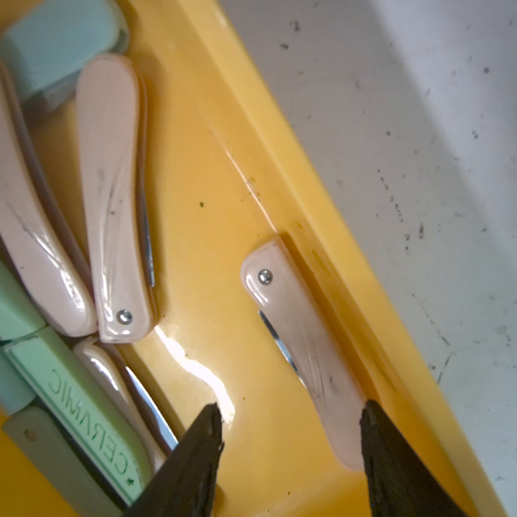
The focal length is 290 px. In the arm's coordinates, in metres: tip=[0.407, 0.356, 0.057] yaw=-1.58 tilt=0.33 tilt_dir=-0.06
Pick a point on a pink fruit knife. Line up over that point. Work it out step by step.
Pink fruit knife: pixel (302, 342)
Going straight down, the gripper lands at: (287, 369)
Gap right in the image ~ 0.006 m
Gap up in the image ~ 0.015 m
Image right, in the arm's axes = (cos(yaw), sin(yaw)) = (cos(-1.58), sin(-1.58)) = (-0.009, -1.000)
Image up, in the arm's axes = (-sin(yaw), cos(yaw)) = (1.000, -0.009)
Move = gap right * image right + gap up * image up = 0.006 * (-0.009, -1.000) + 0.015 * (1.000, -0.009) = (0.015, -0.006) m
New position = tip + move = (0.407, 0.356) + (0.015, -0.006) = (0.422, 0.350) m
Distance to move = sqrt(0.015**2 + (-0.006)**2) = 0.016 m
Lined up before moving (within 0.02 m)? 0.016 < 0.02, so yes
